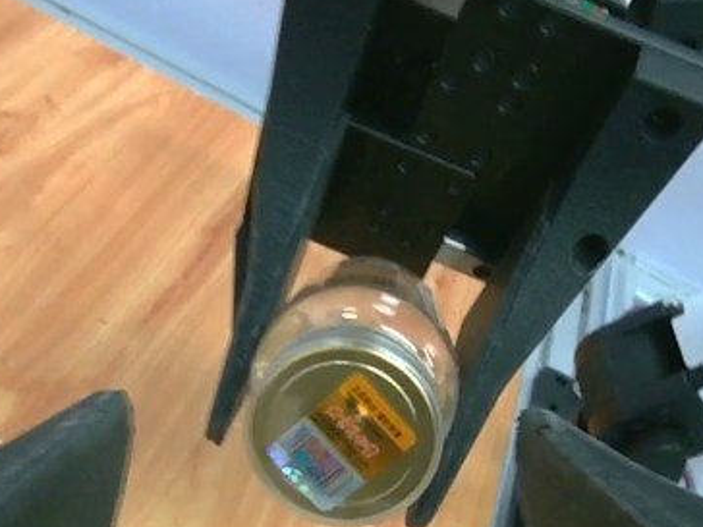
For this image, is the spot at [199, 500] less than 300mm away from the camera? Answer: No
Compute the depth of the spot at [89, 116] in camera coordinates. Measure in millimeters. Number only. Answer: 604
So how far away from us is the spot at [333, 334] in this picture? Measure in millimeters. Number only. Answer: 154
